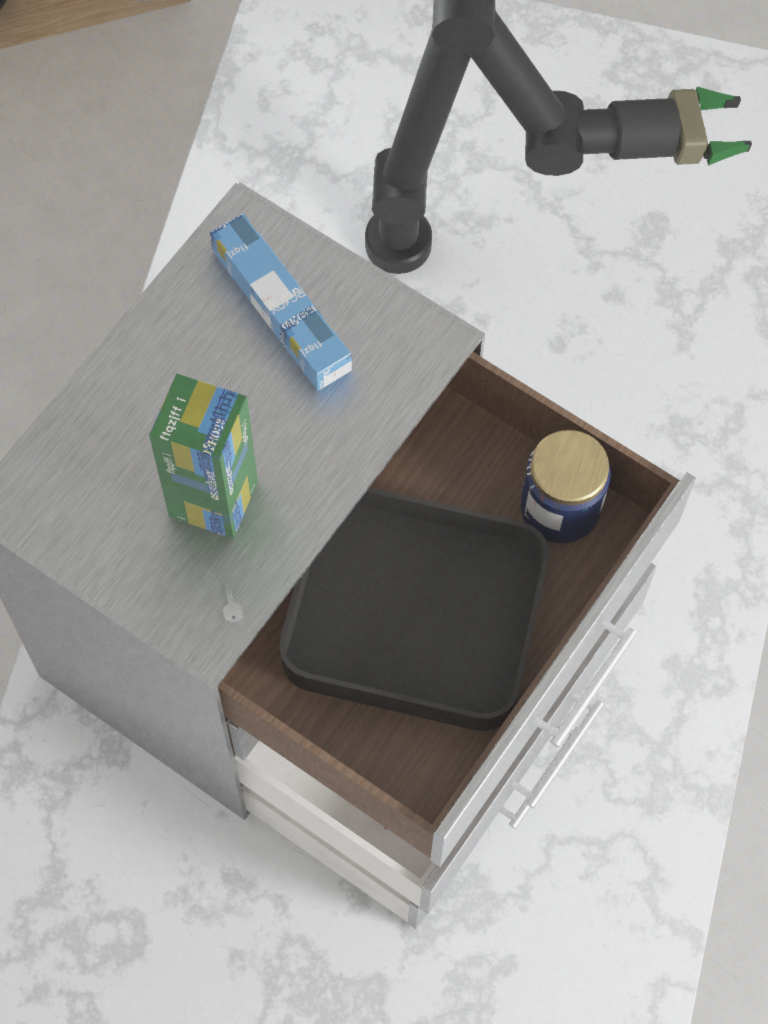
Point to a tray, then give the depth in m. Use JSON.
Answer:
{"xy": [418, 611], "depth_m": 2.121}

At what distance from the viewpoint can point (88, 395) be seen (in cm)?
207.5

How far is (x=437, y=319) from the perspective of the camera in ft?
6.925

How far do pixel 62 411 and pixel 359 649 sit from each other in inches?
15.53

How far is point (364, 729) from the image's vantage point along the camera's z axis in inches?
81.69

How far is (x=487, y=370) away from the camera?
6.980 ft

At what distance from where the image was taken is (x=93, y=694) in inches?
93.87

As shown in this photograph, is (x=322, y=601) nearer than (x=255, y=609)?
No

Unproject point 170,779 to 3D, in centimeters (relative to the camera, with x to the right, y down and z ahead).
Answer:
(-26.2, 32.9, 246.9)

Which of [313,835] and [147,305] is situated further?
[313,835]

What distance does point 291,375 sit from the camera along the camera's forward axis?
82.08 inches

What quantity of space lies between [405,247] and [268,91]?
13.28 inches

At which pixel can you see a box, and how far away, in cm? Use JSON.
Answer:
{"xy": [205, 455], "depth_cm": 183.6}

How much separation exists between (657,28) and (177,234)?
75.9 cm

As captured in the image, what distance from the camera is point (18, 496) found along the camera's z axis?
2031 millimetres

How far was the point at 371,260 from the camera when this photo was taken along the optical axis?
273.8 cm

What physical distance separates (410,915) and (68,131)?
1985 mm

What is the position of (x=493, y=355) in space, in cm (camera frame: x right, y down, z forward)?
(14.7, -21.0, 269.3)

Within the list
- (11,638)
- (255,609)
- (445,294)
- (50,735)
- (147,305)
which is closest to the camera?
(255,609)
